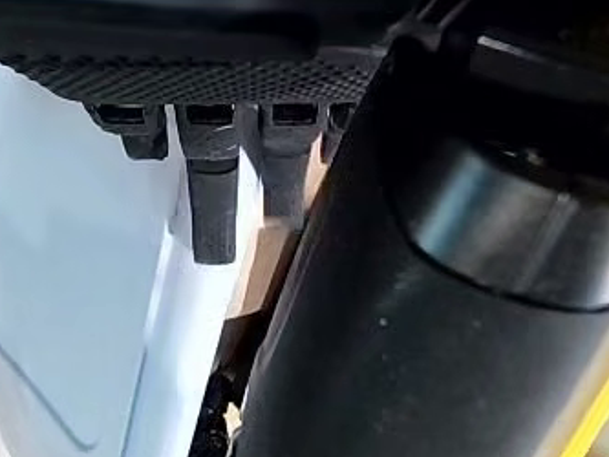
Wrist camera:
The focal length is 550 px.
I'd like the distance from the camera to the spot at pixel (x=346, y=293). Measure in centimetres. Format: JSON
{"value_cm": 6.3}

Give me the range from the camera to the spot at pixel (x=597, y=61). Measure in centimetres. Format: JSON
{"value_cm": 5.2}

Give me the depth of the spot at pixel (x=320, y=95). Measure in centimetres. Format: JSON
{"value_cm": 9.0}

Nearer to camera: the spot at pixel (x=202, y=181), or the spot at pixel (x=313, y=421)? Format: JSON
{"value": "spot at pixel (x=313, y=421)"}

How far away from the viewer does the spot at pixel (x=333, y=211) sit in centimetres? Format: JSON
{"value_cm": 6.5}

